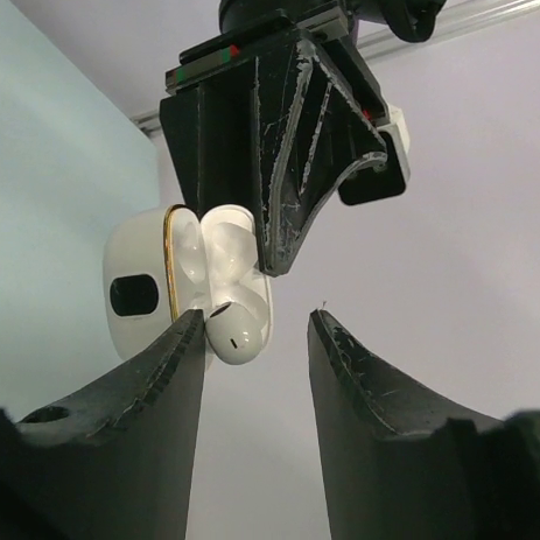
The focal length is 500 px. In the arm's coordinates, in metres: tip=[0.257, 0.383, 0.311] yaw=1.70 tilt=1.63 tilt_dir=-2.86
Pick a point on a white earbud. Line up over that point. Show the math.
White earbud: at (233, 327)
Going straight down, the gripper lands at: (238, 324)
Offset right in the picture ≈ 0.000 m
Offset up in the picture ≈ 0.000 m
Picture right, in the arm's axes = (cos(yaw), sin(yaw)) = (cos(1.70), sin(1.70)) = (-0.129, 0.992)
Picture up, in the arm's axes = (-sin(yaw), cos(yaw)) = (-0.992, -0.129)
Move = offset right * picture right + offset up * picture up = 0.000 * (-0.129, 0.992) + 0.000 * (-0.992, -0.129) = (0.000, 0.000) m
New position = tip + move = (0.257, 0.383) + (0.000, 0.000) = (0.257, 0.383) m
Distance to move = sqrt(0.000^2 + 0.000^2) = 0.000 m
Already lined up (within 0.02 m)? 0.000 < 0.02, so yes
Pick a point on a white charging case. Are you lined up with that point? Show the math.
White charging case: at (175, 263)
Going straight down, the gripper lands at: (238, 324)
Offset right in the picture ≈ -0.022 m
Offset up in the picture ≈ 0.009 m
Picture right, in the arm's axes = (cos(yaw), sin(yaw)) = (cos(1.70), sin(1.70)) = (-0.129, 0.992)
Picture up, in the arm's axes = (-sin(yaw), cos(yaw)) = (-0.992, -0.129)
Move = offset right * picture right + offset up * picture up = -0.022 * (-0.129, 0.992) + 0.009 * (-0.992, -0.129) = (-0.006, -0.023) m
New position = tip + move = (0.257, 0.383) + (-0.006, -0.023) = (0.251, 0.360) m
Distance to move = sqrt((-0.006)^2 + (-0.023)^2) = 0.024 m
Lined up (within 0.02 m)? 0.024 >= 0.02, so no
